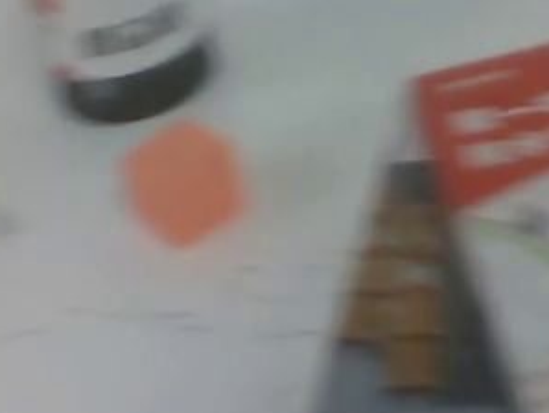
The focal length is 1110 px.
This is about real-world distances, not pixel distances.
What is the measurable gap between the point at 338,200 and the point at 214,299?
7.0cm

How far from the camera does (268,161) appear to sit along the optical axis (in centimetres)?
49.0

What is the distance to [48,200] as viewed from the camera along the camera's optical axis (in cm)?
50.4

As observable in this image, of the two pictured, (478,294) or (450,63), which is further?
(450,63)

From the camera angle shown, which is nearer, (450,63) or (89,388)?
(89,388)

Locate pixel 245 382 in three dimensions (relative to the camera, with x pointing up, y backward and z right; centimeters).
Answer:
(-6.1, -39.3, -1.0)

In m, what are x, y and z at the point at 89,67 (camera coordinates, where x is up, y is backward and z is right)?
(0.066, -0.520, -0.088)

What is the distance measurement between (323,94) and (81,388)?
0.19m

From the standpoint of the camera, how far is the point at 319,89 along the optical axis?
526 millimetres

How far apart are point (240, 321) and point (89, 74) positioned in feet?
0.55

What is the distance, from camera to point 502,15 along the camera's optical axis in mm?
543

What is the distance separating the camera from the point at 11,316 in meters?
0.45

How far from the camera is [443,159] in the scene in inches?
17.08

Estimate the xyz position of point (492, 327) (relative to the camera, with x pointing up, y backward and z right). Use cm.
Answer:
(-3.9, -36.7, 7.0)

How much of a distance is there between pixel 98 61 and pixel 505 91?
0.19 metres

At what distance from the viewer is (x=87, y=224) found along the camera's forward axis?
0.48 metres

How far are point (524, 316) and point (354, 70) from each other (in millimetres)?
200

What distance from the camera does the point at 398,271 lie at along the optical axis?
416mm

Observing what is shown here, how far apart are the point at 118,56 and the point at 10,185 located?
0.261 feet

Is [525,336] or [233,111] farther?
[233,111]

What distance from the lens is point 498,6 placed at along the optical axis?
0.55 metres
